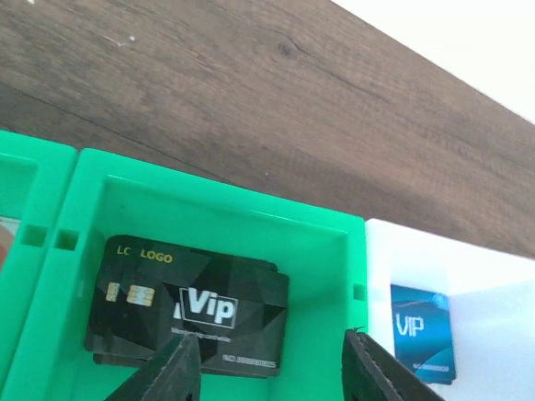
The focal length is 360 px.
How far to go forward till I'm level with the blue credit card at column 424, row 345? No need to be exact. Roughly 10cm
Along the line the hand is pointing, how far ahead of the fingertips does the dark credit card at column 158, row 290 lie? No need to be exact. Roughly 7cm
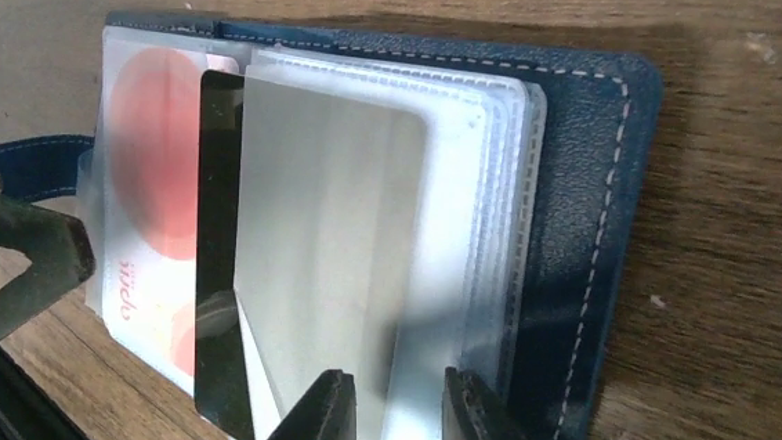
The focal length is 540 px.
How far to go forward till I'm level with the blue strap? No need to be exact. Roughly 7cm
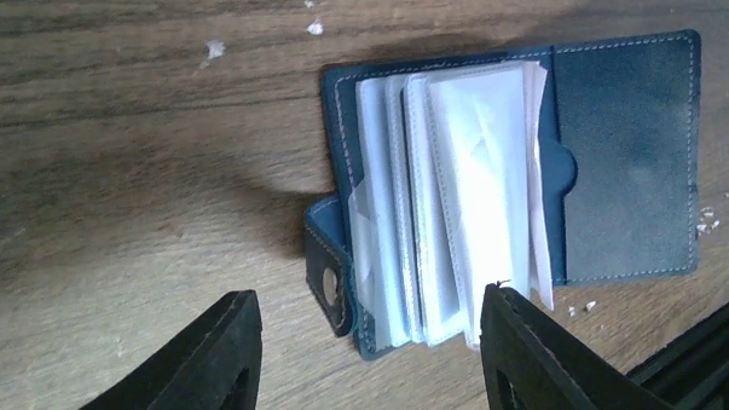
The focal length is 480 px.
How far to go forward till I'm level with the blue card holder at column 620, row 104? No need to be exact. Roughly 11cm
